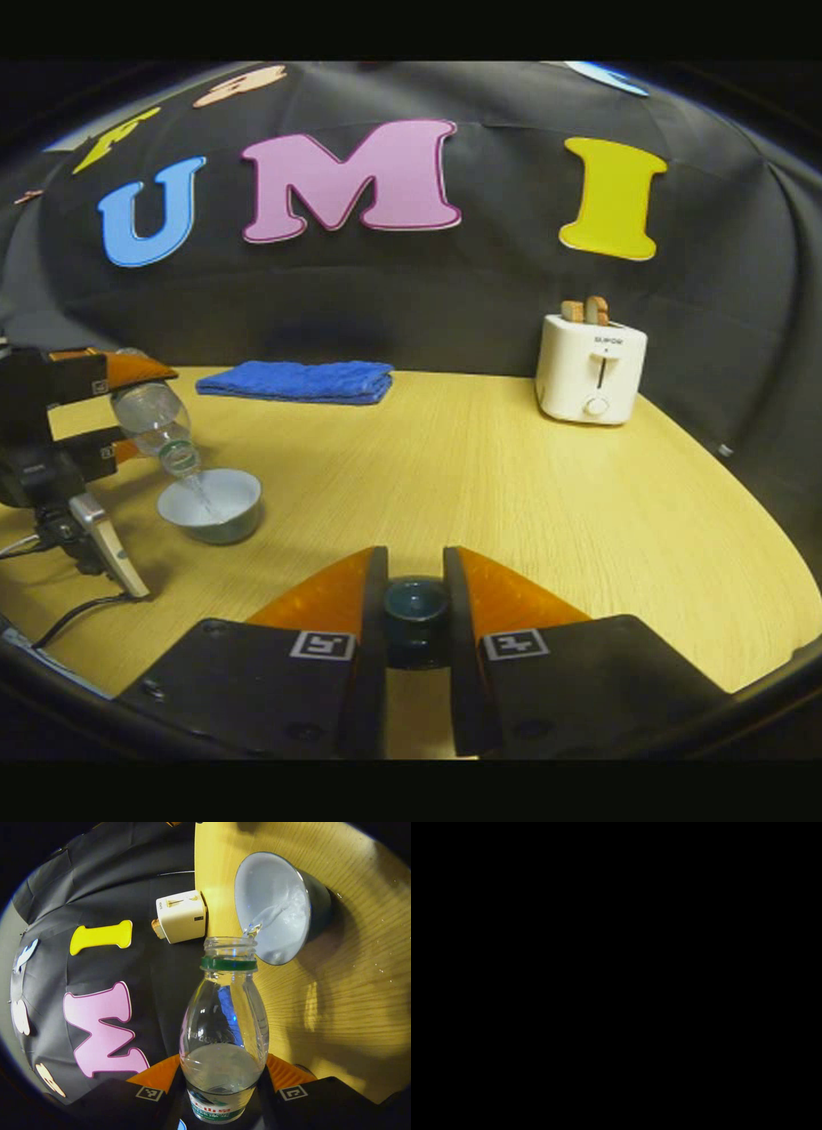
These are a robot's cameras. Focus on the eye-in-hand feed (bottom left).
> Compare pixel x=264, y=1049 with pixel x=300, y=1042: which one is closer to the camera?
pixel x=264, y=1049
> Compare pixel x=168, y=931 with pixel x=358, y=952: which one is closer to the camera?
pixel x=358, y=952
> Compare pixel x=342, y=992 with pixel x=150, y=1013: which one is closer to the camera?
pixel x=342, y=992
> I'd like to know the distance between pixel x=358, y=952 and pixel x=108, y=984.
61.7 cm
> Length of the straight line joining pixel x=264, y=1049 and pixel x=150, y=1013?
44.9 cm
